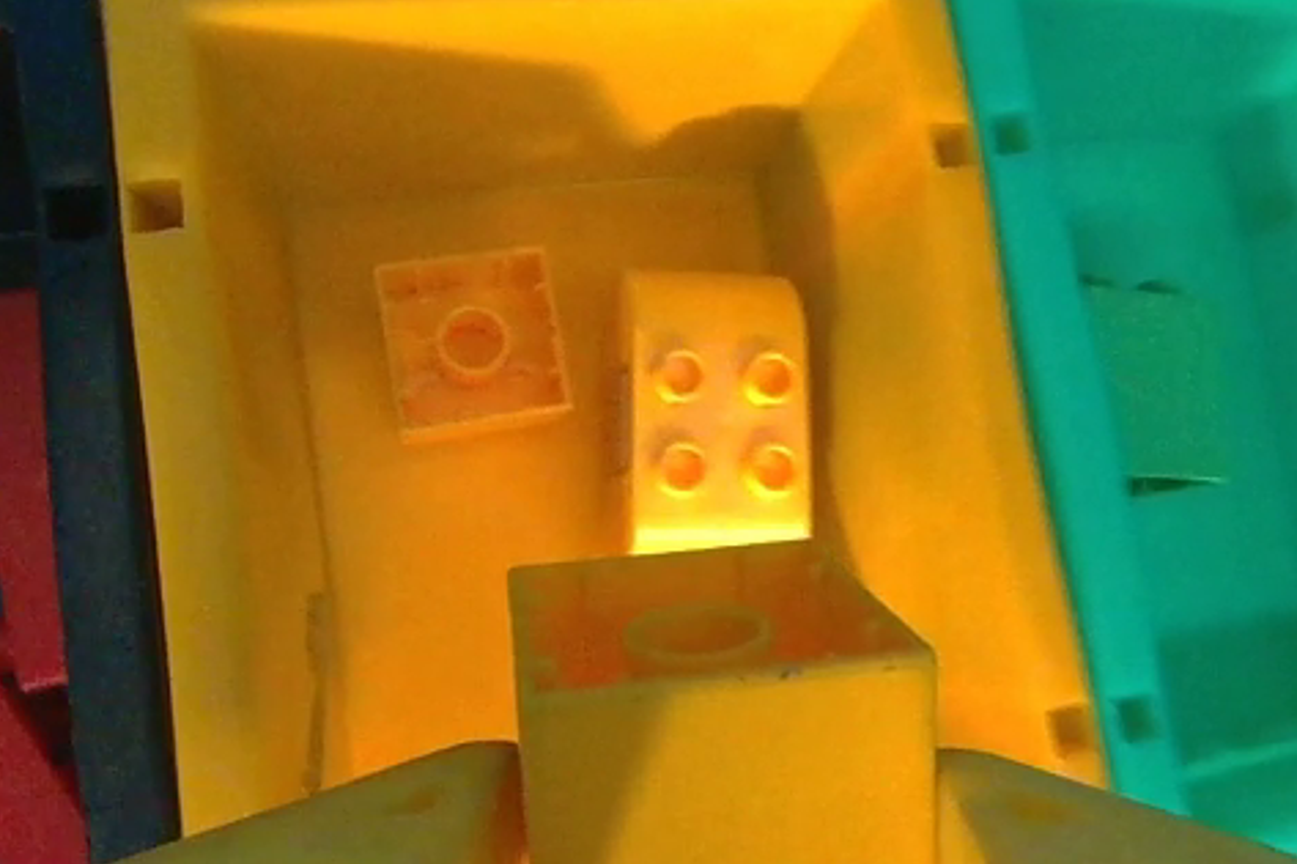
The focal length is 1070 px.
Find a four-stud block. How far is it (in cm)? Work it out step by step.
Position in the image: (711, 415)
Opposite edges: (628, 413), (806, 408)
Span in the image = sqrt((806 - 628)^2 + (413 - 408)^2) = 178 px
Real span: about 3.1 cm
Depth = focal length * real span / span in the image = 1070 * 3.1 / 178 = 18.6 cm
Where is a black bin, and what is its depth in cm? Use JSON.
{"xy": [69, 58], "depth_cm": 13.6}
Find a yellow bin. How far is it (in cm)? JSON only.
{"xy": [242, 89], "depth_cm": 15.6}
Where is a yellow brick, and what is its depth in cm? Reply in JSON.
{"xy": [711, 662], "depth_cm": 8.2}
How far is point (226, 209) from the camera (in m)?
0.149
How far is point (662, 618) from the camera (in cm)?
9.0
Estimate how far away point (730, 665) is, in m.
0.082
